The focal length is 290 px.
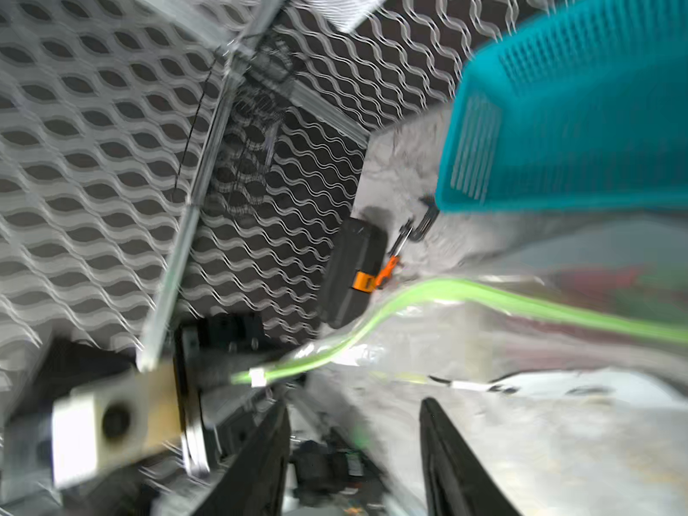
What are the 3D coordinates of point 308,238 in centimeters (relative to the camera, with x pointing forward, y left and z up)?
(86.2, 10.5, 5.6)

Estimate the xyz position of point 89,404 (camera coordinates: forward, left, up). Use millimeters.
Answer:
(139, 117, -63)

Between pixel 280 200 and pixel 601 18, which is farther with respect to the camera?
pixel 280 200

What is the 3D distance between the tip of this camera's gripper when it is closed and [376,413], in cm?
54.6

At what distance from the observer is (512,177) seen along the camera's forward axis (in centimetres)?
47.2

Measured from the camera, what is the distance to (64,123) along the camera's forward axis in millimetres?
558

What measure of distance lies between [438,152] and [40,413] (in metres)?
0.67

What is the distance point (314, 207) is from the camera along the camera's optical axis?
0.87 meters

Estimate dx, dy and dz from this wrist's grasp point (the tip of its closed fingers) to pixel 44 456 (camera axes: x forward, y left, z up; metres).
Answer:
(0.036, 0.134, -0.031)

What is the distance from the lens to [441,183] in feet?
1.51

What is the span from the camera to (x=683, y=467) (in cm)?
26.4

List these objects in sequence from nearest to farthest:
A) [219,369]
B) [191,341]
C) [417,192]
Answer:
[219,369] → [191,341] → [417,192]

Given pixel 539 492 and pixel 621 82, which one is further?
pixel 621 82

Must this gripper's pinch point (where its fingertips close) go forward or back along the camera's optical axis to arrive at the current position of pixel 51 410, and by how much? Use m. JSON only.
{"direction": "forward", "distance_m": 0.042}

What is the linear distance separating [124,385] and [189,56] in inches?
29.19

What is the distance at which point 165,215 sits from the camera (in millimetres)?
656

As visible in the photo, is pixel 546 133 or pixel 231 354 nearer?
pixel 231 354

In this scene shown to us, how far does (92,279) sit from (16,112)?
29.3cm

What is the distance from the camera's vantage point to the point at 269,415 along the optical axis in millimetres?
86

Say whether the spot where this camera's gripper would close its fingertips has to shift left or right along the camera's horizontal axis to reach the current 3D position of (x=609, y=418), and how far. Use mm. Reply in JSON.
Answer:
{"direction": "right", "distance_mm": 294}

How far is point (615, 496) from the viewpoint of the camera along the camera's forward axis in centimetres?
29.5

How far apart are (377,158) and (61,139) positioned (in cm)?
67.5

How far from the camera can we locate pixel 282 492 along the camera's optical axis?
0.09 meters

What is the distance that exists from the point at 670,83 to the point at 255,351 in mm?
554

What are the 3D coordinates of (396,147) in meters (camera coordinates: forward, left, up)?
(0.761, -0.140, 0.275)

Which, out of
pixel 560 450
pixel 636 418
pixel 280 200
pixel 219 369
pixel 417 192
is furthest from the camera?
pixel 280 200
